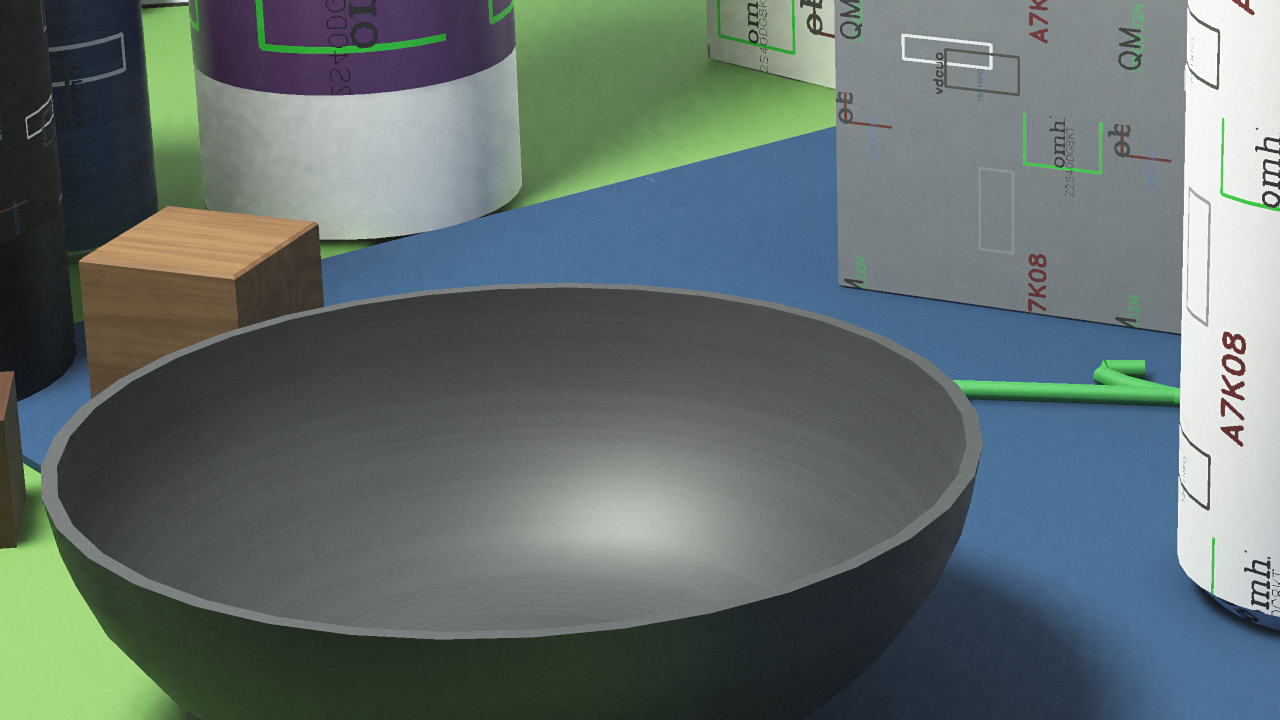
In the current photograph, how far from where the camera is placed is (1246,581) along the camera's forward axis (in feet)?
2.416

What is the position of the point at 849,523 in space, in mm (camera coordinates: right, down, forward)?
(42, 32, 739)

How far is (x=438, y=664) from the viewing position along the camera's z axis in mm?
621

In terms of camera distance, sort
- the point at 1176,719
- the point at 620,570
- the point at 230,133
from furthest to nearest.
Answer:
the point at 230,133
the point at 620,570
the point at 1176,719

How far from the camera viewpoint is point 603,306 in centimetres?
77.9

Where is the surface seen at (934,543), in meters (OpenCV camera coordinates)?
(0.052, 0.033, 0.662)

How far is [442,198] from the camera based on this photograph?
0.993m

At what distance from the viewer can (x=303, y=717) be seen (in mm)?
638

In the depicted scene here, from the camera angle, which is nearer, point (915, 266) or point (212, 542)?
point (212, 542)

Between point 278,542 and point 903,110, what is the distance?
0.769 feet

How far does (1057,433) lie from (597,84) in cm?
31.7

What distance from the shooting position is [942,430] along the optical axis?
28.21 inches

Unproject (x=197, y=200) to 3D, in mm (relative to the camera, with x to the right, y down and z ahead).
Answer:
(-123, -44, 1032)

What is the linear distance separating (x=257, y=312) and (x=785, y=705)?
0.786ft

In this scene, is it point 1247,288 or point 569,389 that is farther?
point 569,389

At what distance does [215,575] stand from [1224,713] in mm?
199

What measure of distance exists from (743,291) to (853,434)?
19.6cm

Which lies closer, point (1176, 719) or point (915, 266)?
point (1176, 719)

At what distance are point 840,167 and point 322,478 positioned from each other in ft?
0.696

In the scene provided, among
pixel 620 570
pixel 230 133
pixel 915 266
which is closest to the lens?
pixel 620 570

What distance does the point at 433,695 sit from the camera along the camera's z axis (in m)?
0.625

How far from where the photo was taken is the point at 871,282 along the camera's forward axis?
3.069 feet

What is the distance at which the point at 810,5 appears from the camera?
3.633 ft
